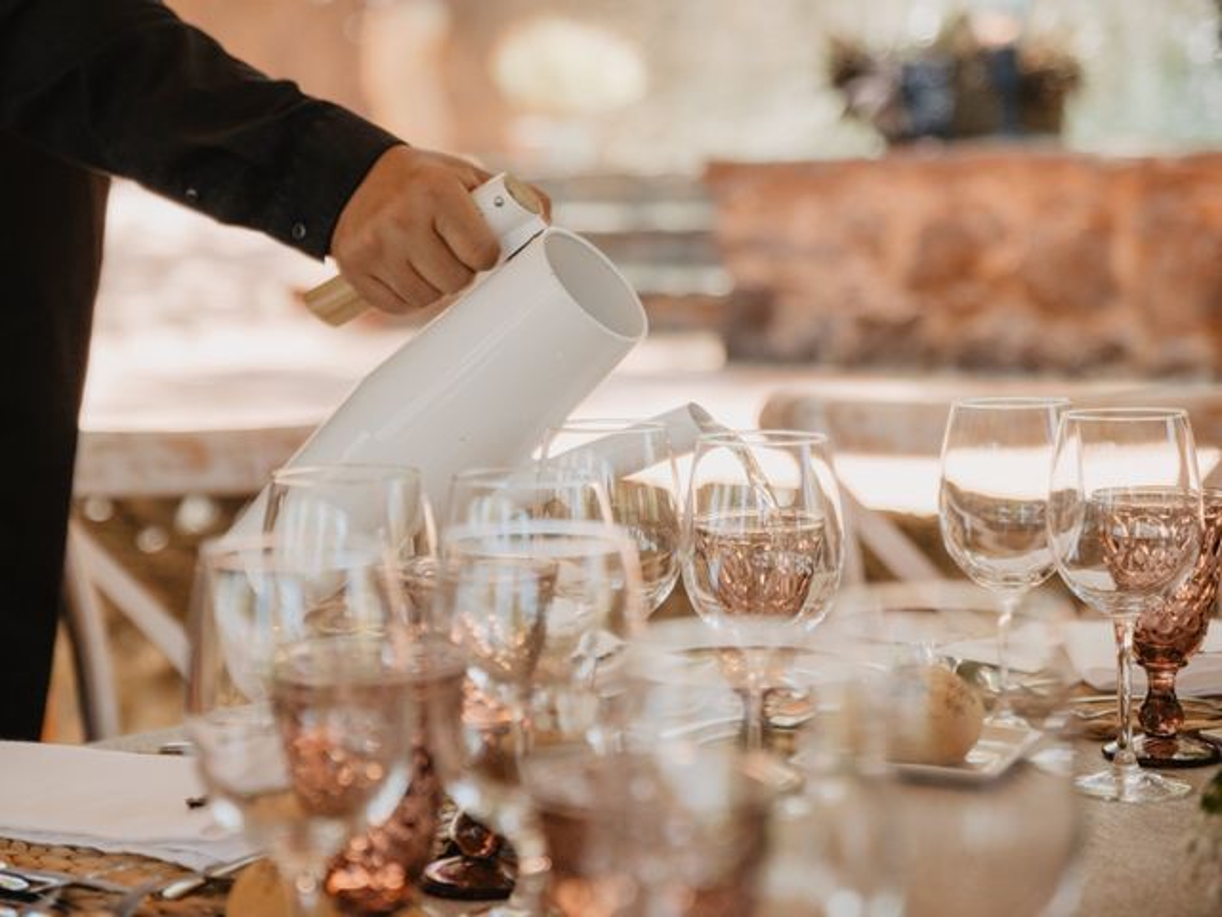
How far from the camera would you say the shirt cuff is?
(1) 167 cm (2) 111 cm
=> 1
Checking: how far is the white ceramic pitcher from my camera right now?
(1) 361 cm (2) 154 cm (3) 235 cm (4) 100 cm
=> 2
